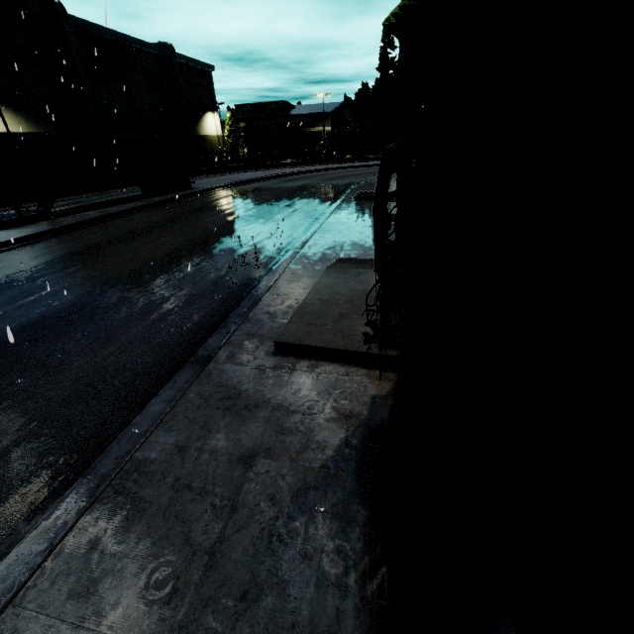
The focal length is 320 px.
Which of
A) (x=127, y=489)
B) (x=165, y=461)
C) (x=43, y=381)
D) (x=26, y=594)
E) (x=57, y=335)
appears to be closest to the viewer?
(x=26, y=594)

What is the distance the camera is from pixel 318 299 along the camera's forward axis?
19.3 ft

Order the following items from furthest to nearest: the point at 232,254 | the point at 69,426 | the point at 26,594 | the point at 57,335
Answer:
the point at 232,254 > the point at 57,335 > the point at 69,426 > the point at 26,594

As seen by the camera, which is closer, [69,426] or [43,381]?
[69,426]

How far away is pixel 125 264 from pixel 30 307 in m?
2.92

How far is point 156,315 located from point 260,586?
18.6 feet

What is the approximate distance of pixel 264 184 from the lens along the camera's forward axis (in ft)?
92.6

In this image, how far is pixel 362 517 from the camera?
8.73ft

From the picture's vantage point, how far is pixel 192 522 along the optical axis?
8.80 feet

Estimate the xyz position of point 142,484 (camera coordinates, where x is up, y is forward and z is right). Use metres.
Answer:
(-1.59, 3.01, -1.66)

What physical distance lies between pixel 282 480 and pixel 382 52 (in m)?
71.6

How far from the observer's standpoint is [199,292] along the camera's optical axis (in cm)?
764

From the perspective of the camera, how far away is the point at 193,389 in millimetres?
4164

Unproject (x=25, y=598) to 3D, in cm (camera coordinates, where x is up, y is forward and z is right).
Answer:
(-202, 227, -209)

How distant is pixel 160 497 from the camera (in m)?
2.89

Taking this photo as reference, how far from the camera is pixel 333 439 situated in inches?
133

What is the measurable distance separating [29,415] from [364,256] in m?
7.46

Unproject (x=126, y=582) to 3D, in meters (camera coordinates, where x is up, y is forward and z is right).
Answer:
(-1.95, 2.33, -1.40)

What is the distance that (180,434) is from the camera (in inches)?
139

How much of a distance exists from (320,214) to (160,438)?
523 inches

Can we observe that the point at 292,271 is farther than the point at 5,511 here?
Yes

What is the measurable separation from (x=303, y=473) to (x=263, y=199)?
65.6ft
